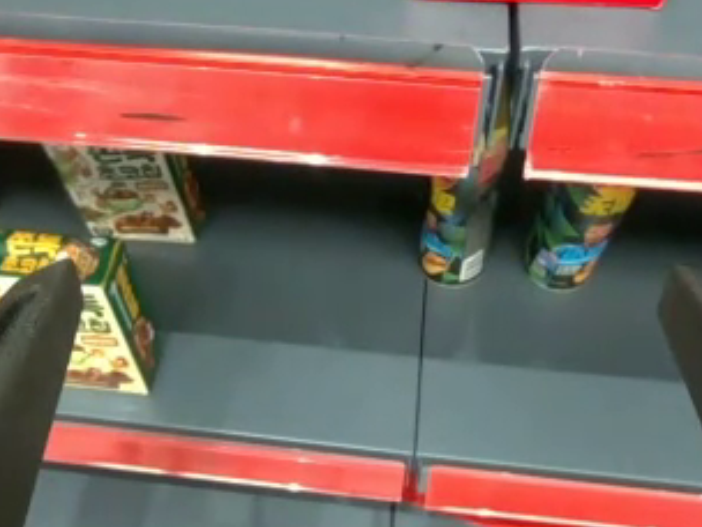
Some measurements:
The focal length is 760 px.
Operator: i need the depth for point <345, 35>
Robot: roughly 30.0 cm
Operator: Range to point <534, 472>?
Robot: roughly 63.1 cm
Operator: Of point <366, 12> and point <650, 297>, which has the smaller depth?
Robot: point <366, 12>
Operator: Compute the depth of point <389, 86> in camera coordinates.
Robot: roughly 30.8 cm
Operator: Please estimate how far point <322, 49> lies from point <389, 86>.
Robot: roughly 3.0 cm
